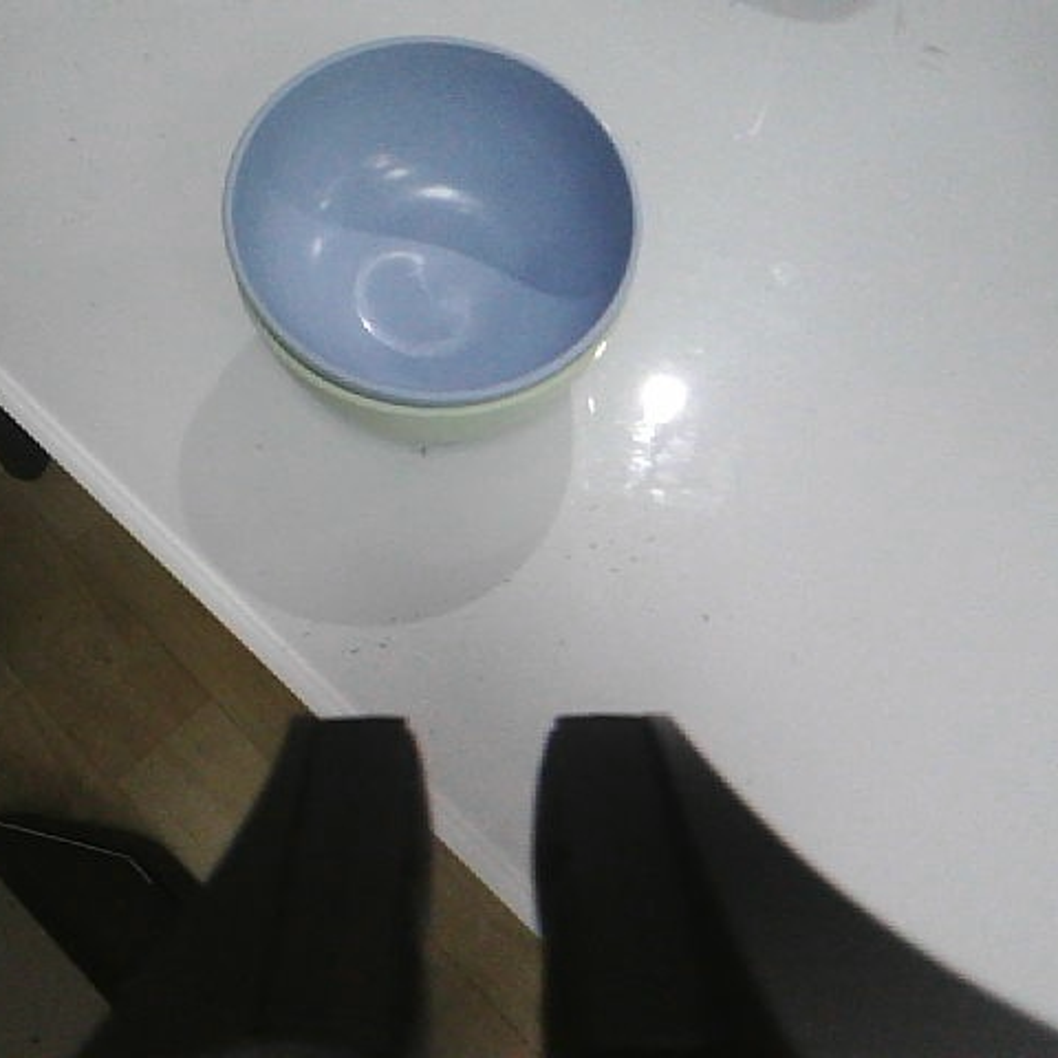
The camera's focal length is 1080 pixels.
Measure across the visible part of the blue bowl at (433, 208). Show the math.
True size ≈ 13.4 cm
Edges: (225, 222), (635, 222)
Apparent size = 635 - 225 = 410 px
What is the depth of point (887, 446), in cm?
40.2
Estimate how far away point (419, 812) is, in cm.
9.7
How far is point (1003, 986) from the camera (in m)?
0.325
